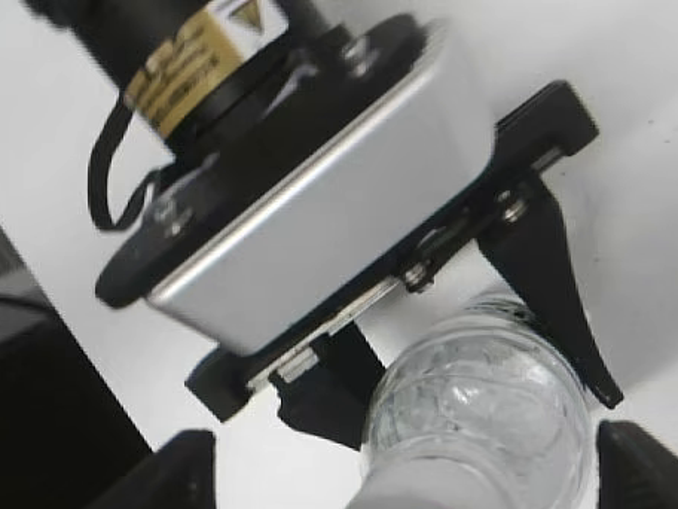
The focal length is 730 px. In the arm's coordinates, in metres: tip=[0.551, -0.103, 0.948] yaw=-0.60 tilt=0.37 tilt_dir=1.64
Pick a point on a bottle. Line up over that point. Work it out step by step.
Bottle: at (478, 447)
Spot straight below the gripper: (413, 472)
Offset right in the picture ≈ 0.008 m
Offset up in the picture ≈ -0.002 m
Picture right, in the arm's axes = (cos(yaw), sin(yaw)) = (cos(-0.60), sin(-0.60)) = (0.825, -0.565)
Picture up, in the arm's axes = (-sin(yaw), cos(yaw)) = (0.565, 0.825)
Move = offset right × picture right + offset up × picture up = 0.008 × (0.825, -0.565) + (-0.002) × (0.565, 0.825) = (0.005, -0.006) m
Target = tip + move = (0.551, -0.103) + (0.005, -0.006) = (0.556, -0.109) m
Distance to move = √(0.005² + (-0.006)²) = 0.008 m
Lined up before moving (within 0.02 m)? 0.008 < 0.02, so yes
